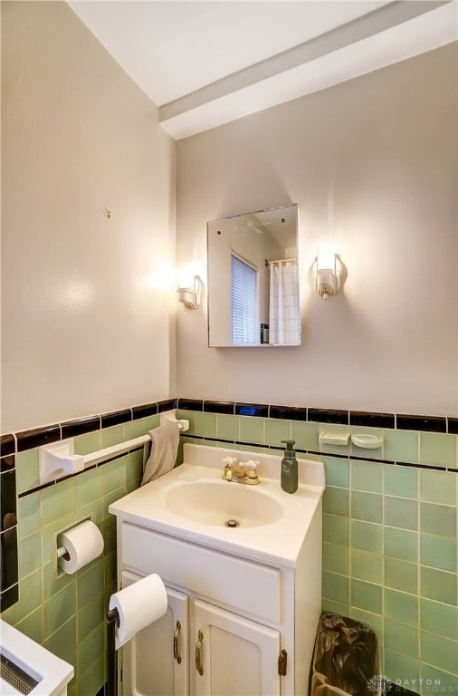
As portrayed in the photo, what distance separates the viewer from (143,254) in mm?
1383

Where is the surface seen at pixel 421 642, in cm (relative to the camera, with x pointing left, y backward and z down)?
(-75, -112, 114)

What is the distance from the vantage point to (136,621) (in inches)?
31.9

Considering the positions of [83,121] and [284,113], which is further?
[284,113]

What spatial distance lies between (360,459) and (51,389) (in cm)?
121

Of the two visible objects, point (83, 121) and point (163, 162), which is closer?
point (83, 121)

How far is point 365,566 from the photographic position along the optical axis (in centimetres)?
120

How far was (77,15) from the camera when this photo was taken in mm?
1079

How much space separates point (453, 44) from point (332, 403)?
1.46 metres

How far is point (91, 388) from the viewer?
44.2 inches

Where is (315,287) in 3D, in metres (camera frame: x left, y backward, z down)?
(-0.38, -1.29, -0.27)

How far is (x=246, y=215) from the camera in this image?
1.42m

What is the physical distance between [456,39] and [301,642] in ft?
7.21

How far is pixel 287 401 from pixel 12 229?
120cm

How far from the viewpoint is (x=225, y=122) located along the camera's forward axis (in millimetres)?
1482

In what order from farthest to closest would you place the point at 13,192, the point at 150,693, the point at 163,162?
the point at 163,162
the point at 150,693
the point at 13,192

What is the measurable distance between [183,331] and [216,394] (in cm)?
39

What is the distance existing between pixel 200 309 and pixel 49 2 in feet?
3.99

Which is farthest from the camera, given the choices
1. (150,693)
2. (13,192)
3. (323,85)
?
(323,85)

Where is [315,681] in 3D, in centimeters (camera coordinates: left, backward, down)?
(-30, -102, 118)

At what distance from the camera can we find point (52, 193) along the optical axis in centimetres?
99

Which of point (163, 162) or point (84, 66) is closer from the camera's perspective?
point (84, 66)

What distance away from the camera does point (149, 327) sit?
4.67 ft
